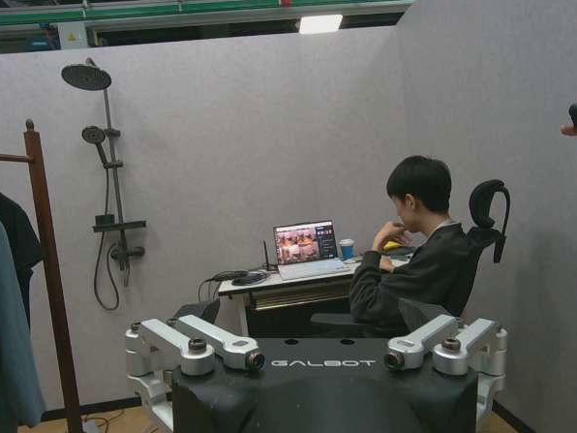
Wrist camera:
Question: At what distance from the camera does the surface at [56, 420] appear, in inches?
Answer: It's about 87.9 inches away.

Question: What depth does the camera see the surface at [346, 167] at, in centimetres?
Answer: Roughly 238.6 centimetres.

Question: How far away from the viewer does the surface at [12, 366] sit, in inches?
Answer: It's about 41.1 inches away.

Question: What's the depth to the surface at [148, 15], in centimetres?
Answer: I'd estimate 374.4 centimetres.

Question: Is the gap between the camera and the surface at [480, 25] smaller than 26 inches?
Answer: no

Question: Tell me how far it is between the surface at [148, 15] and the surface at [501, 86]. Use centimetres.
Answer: approx 349.8 centimetres

